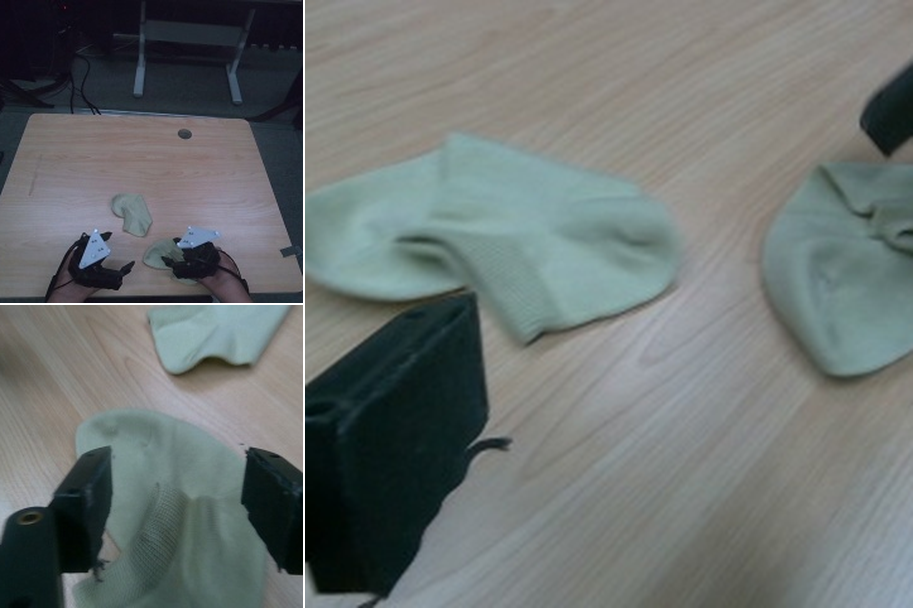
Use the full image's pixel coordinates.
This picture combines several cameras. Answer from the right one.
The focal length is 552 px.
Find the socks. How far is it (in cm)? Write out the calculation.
Pixel: (481, 234)
Edge pixels: (321, 190), (665, 286)
Apparent size = √((665 - 321)² + (286 - 190)²) = 357 px
True size ≈ 13.7 cm
Distance = focal length × true size / apparent size = 552 × 13.7 / 357 = 21.2 cm
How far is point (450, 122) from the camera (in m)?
0.264
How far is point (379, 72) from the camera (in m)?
0.295
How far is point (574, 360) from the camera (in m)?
0.178
